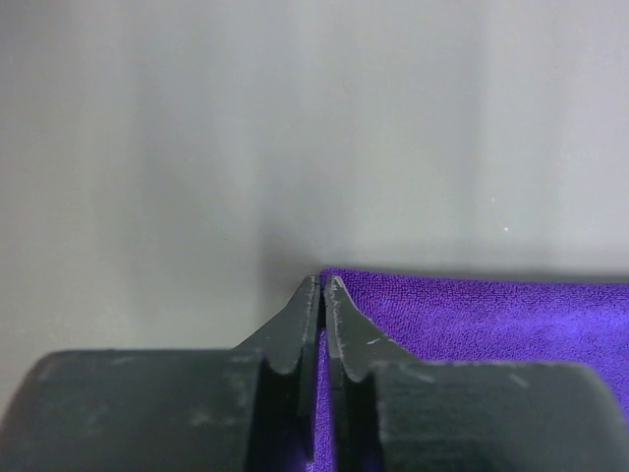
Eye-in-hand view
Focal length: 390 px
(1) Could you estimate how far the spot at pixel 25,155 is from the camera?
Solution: The range from the camera to the spot at pixel 25,155 is 12.1 cm.
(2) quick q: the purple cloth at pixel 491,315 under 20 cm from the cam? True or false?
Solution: true
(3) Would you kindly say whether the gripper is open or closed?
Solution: Closed, or very nearly so.
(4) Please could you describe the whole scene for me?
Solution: Two dark gripper fingers reach in from the bottom of the view, with their tips together. A piece of cloth lies behind them at the lower right, on a plain, pale grey surface. Soft shadows fall across the surface, and little else is in view.
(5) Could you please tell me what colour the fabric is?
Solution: The fabric is a vivid bluish purple.
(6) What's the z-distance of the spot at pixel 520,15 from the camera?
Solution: In this image, the depth of the spot at pixel 520,15 is roughly 16.3 cm.
